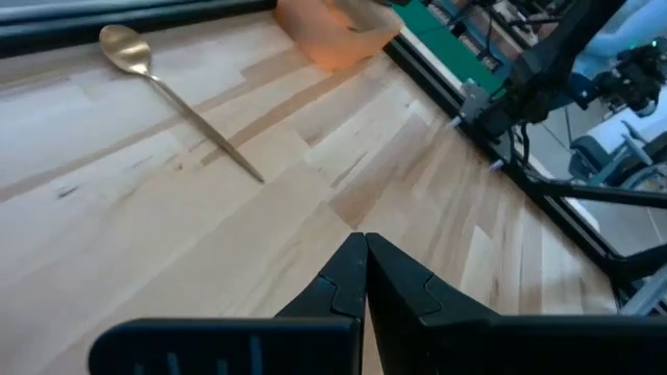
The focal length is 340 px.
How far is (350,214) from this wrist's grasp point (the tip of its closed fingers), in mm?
232

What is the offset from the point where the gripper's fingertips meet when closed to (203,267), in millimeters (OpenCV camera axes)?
(-102, 34, 124)

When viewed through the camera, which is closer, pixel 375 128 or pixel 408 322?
pixel 408 322

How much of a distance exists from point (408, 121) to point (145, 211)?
1.274ft

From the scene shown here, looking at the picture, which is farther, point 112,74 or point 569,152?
point 569,152

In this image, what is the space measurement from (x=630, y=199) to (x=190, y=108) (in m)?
0.669

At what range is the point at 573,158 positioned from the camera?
2.757 m

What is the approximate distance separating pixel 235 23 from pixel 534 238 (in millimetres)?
538

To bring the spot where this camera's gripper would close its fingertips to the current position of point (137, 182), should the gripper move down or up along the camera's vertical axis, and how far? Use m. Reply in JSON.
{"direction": "up", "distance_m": 0.024}

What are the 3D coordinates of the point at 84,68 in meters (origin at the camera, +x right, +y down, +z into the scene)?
(-0.197, -0.096, 0.262)

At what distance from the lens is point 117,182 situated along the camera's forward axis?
0.759ft

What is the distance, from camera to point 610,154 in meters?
2.607

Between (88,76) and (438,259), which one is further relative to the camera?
(438,259)

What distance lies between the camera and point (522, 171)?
602 millimetres

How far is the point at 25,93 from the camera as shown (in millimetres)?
228

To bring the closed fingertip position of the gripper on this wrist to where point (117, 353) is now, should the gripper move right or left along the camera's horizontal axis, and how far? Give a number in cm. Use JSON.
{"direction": "left", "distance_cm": 3.3}

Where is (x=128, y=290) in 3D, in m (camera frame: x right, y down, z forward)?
(-0.125, 0.060, 0.202)

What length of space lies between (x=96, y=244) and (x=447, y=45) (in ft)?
4.897

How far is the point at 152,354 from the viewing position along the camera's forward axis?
0.035 meters

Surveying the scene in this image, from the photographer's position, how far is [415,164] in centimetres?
45.9

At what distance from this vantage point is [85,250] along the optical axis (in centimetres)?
20.0

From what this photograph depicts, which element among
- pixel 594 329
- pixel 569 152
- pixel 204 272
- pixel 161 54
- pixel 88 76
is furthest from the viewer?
pixel 569 152

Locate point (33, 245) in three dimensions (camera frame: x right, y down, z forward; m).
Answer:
(-0.170, 0.031, 0.188)

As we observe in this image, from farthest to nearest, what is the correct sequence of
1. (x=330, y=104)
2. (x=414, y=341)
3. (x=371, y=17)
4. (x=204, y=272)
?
(x=371, y=17), (x=330, y=104), (x=204, y=272), (x=414, y=341)

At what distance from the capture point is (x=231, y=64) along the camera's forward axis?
360mm

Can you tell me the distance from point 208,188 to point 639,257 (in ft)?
2.368

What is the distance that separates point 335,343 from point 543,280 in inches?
21.80
